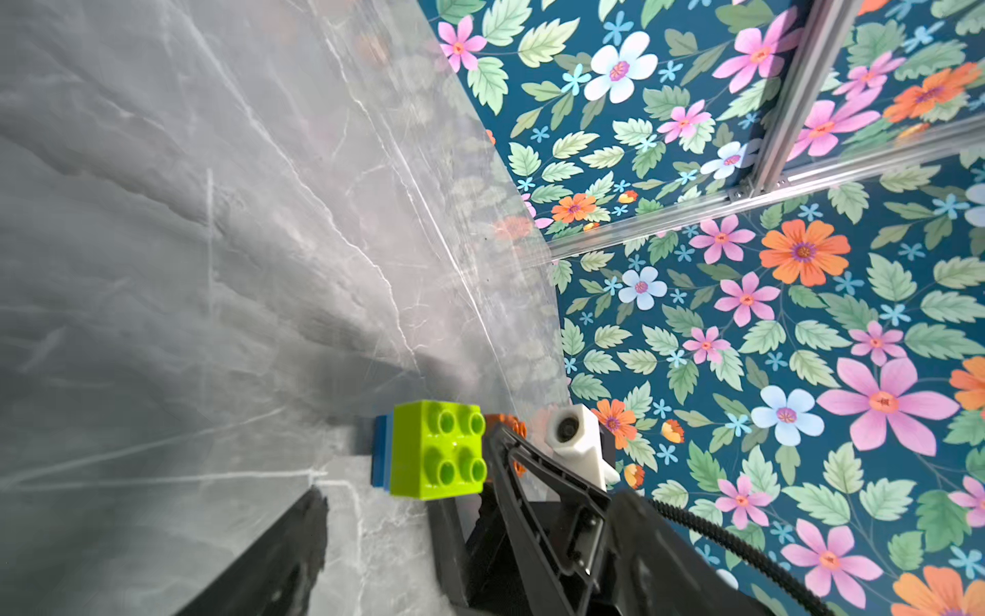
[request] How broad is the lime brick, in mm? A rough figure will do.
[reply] 34 millimetres
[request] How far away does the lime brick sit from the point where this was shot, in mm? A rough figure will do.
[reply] 118 millimetres
